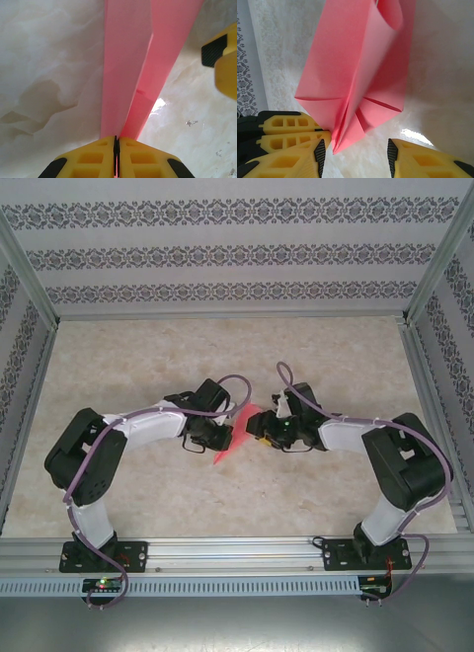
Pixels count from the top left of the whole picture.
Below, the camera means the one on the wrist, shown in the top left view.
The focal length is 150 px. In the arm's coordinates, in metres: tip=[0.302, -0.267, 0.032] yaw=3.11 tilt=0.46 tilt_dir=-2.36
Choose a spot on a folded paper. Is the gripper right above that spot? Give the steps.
Folded paper: at (126, 67)
Going straight down, the gripper lands at: (109, 132)
Gap right in the picture ≈ 0.006 m
Gap up in the picture ≈ 0.049 m
Picture right, in the arm's axes = (cos(yaw), sin(yaw)) = (cos(3.11), sin(3.11)) = (-1.000, 0.032)
Picture up, in the arm's axes = (-sin(yaw), cos(yaw)) = (-0.032, -1.000)
Move = gap right × picture right + gap up × picture up = 0.006 × (-1.000, 0.032) + 0.049 × (-0.032, -1.000) = (-0.008, -0.049) m
Target = tip + move = (0.302, -0.267) + (-0.008, -0.049) = (0.294, -0.316) m
Distance to move = √((-0.008)² + (-0.049)²) = 0.050 m
Lined up (within 0.02 m)? 0.050 ≥ 0.02, so no
